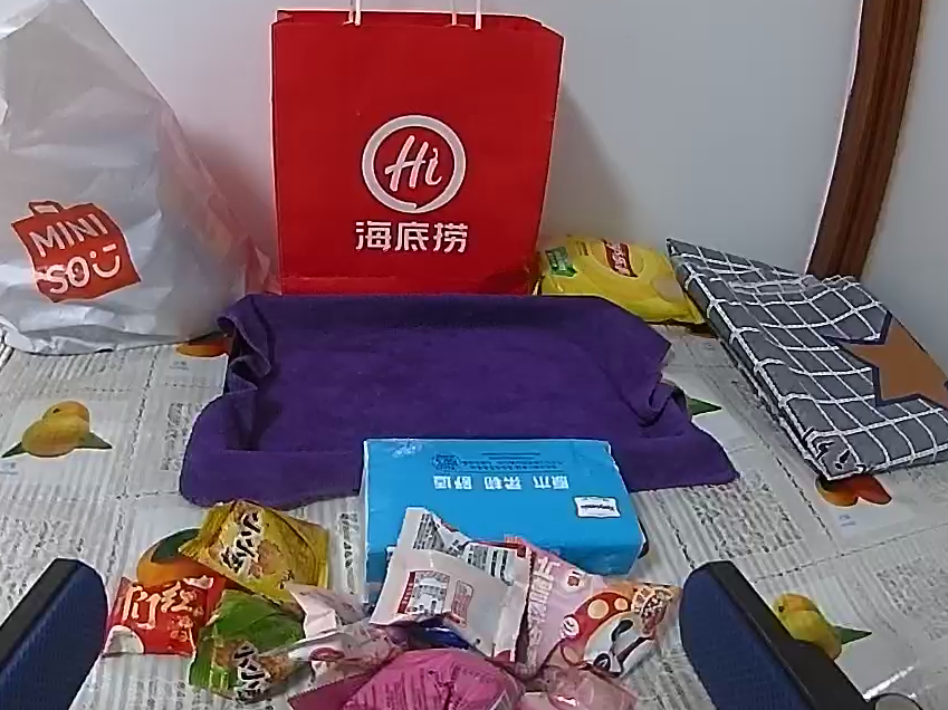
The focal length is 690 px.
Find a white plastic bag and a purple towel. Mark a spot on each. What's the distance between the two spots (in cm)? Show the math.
White plastic bag: pixel (74, 207), depth ≈ 47.5 cm
Purple towel: pixel (323, 373), depth ≈ 55.6 cm
Gap in the image plane ≈ 22.6 cm
Depth gap = 55.6 − 47.5 = 8.1 cm
Distance = √(gap in the image plane² + depth gap²) = √(22.6² + 8.1²) = 24.0 cm
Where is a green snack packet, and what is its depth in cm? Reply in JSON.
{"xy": [236, 660], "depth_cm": 30.4}
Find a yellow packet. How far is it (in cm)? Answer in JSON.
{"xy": [260, 549], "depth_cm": 35.6}
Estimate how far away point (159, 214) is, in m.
0.50
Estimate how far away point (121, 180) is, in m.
0.47
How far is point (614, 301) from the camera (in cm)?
63.6
